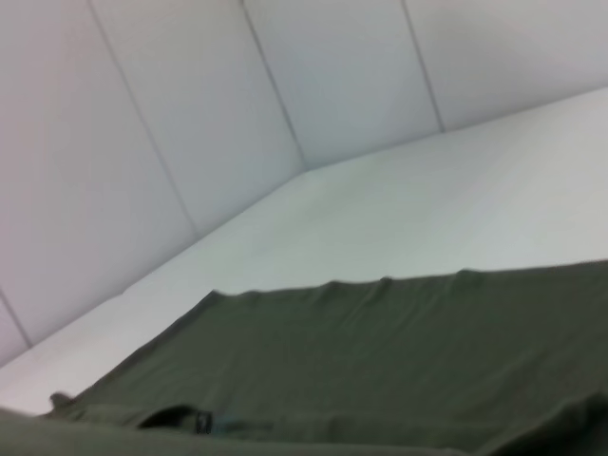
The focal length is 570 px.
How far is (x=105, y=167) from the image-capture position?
1044 millimetres

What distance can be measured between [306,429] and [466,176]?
1.734 feet

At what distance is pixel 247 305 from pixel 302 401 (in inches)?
10.35

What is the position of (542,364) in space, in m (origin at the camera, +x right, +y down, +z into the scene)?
(0.142, 0.081, 0.352)

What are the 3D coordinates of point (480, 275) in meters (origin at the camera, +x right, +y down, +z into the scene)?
(0.149, 0.039, 0.505)

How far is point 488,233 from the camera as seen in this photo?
590 mm

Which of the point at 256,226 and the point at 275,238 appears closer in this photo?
the point at 275,238

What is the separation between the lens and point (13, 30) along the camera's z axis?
3.078 feet

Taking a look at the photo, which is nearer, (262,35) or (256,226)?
(256,226)

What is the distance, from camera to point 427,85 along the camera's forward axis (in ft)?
3.759

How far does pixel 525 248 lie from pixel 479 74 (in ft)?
2.122

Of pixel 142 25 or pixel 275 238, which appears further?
pixel 142 25

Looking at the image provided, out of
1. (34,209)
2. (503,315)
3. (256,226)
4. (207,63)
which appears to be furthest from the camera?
(207,63)

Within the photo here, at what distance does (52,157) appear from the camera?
970mm

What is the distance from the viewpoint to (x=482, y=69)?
1070 mm

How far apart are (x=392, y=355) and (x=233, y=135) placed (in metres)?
0.929

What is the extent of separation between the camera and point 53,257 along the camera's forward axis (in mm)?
958

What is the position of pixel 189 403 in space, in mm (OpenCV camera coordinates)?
(-104, 150, 501)

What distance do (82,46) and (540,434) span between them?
99.5cm

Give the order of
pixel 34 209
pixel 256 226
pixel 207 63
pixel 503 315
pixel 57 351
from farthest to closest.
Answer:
pixel 207 63
pixel 256 226
pixel 34 209
pixel 57 351
pixel 503 315

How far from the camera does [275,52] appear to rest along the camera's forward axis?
4.350 ft

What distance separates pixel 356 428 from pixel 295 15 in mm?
1062

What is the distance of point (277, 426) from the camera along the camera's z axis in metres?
0.412
